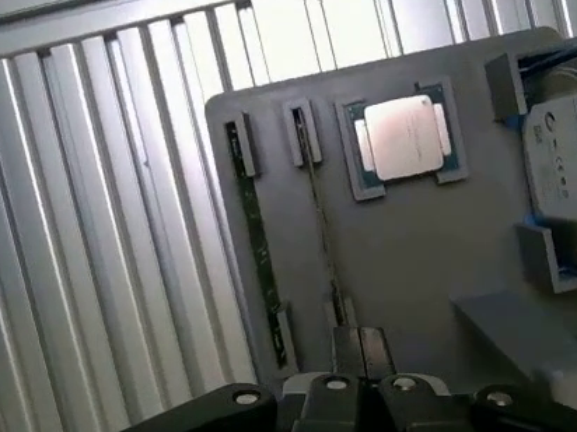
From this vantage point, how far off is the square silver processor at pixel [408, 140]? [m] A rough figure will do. 0.30
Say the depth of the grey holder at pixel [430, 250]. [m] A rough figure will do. 0.31
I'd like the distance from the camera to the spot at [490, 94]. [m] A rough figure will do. 0.30
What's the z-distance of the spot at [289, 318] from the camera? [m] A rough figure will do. 0.31
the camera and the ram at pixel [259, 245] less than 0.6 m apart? yes
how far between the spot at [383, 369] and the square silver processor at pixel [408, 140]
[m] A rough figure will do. 0.19
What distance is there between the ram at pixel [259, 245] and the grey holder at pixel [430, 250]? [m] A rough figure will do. 0.10
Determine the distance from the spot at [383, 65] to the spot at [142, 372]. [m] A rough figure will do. 0.23
